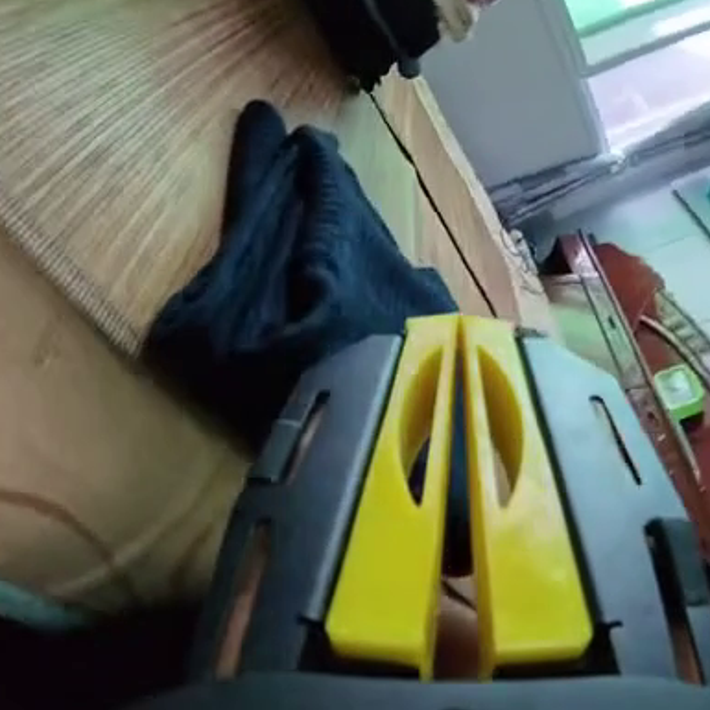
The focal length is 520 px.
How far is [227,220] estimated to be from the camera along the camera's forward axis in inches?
15.79

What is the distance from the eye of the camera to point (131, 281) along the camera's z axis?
287 mm

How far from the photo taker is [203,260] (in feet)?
1.168

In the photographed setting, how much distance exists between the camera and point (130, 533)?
0.823 ft

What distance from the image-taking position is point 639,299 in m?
2.475

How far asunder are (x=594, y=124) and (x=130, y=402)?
3456mm

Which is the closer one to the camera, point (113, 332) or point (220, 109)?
point (113, 332)

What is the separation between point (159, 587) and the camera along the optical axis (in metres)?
0.253

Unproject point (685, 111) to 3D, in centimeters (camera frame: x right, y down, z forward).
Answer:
(209.7, -160.9, 269.8)

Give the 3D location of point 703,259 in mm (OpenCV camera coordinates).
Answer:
(1968, -548, 2485)

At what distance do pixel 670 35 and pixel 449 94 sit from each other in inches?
61.24

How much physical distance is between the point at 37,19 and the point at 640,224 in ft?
11.176

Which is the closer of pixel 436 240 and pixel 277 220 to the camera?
pixel 277 220

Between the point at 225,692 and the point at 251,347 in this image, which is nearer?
the point at 225,692

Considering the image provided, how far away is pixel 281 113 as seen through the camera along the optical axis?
57.3cm

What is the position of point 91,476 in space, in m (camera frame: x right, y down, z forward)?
(-0.134, 0.060, 0.244)

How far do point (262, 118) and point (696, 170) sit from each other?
3.526m

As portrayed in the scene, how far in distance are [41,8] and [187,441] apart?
0.293 m

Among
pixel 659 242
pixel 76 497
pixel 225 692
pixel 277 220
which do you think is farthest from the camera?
pixel 659 242

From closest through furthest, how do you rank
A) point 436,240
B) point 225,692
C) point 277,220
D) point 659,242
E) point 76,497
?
point 225,692, point 76,497, point 277,220, point 436,240, point 659,242

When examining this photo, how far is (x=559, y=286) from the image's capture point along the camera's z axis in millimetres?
2643

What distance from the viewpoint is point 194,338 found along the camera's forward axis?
0.288 meters

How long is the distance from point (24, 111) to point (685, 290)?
298.0cm
